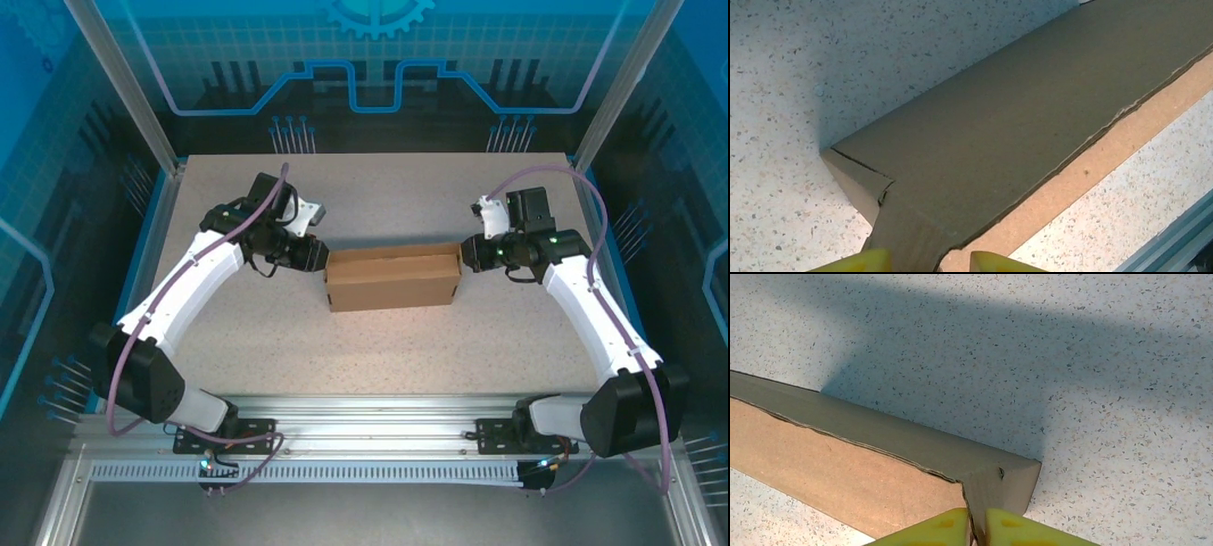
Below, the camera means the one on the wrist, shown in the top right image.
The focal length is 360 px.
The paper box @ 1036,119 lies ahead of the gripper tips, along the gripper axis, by 5 cm.
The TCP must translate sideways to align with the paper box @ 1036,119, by 4 cm right.
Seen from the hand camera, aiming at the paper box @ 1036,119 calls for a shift up.
